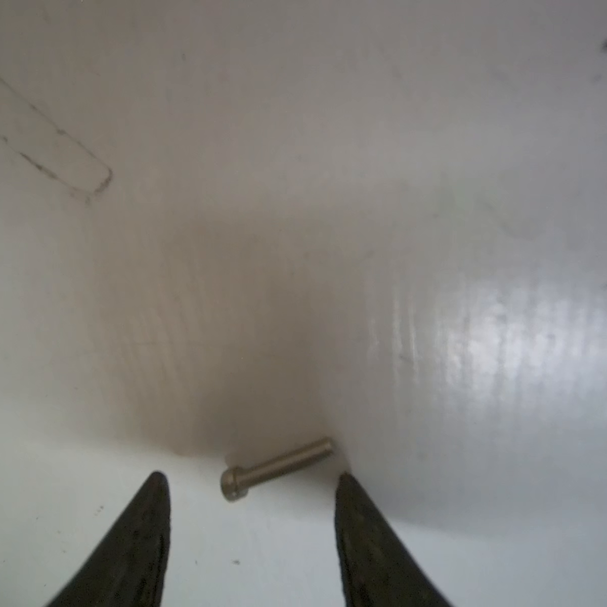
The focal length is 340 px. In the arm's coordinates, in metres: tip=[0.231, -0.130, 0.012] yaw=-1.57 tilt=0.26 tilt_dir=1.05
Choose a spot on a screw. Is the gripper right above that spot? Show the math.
Screw: at (239, 479)
Going straight down, the gripper lands at: (255, 482)
Gap right in the picture ≈ -0.004 m
Gap up in the picture ≈ -0.001 m
Picture right, in the arm's axes = (cos(yaw), sin(yaw)) = (cos(-1.57), sin(-1.57)) = (0.001, -1.000)
Picture up, in the arm's axes = (-sin(yaw), cos(yaw)) = (1.000, 0.001)
Move = gap right · picture right + gap up · picture up = -0.004 · (0.001, -1.000) + (-0.001) · (1.000, 0.001) = (-0.001, 0.004) m
Target = tip + move = (0.231, -0.130) + (-0.001, 0.004) = (0.230, -0.126) m
Length of the move = √((-0.001)² + 0.004²) = 0.004 m
Lined up (within 0.02 m)? 0.004 < 0.02, so yes
